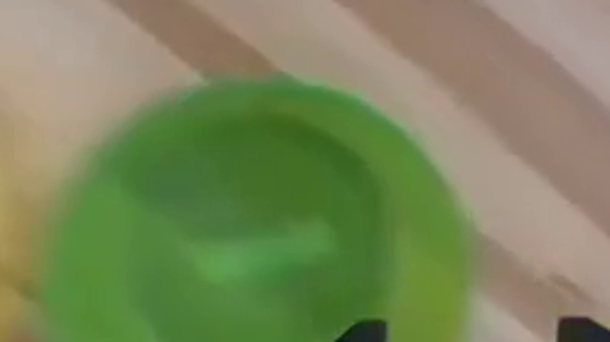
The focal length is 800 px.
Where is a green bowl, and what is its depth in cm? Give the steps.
Pixel: (261, 225)
Opposite edges: (42, 299), (467, 232)
Apparent size = √((467 - 42)² + (299 - 232)²) = 430 px
True size ≈ 14.2 cm
Depth = focal length · true size / apparent size = 800 · 14.2 / 430 = 26.4 cm
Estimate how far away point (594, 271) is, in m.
0.295
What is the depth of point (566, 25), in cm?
27.0
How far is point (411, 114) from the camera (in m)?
0.266
